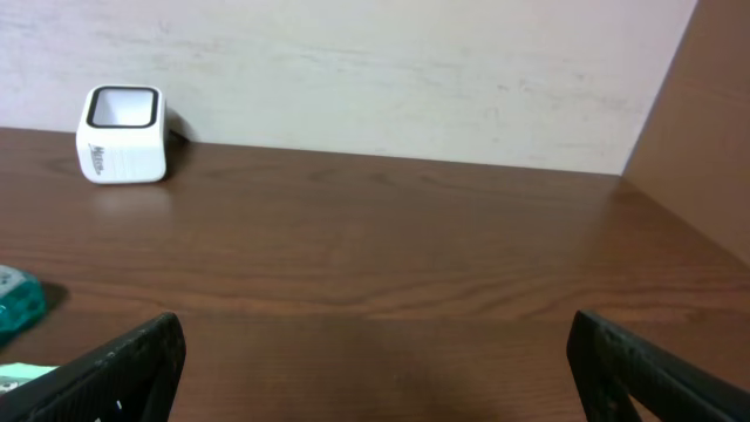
Left or right: which way must the jaws travel to line up with the blue Listerine mouthwash bottle at x=21, y=294?
The answer is left.
Tell me whether the jaws would still fall short of the blue Listerine mouthwash bottle at x=21, y=294 once pushed 30 centimetres along their axis.
No
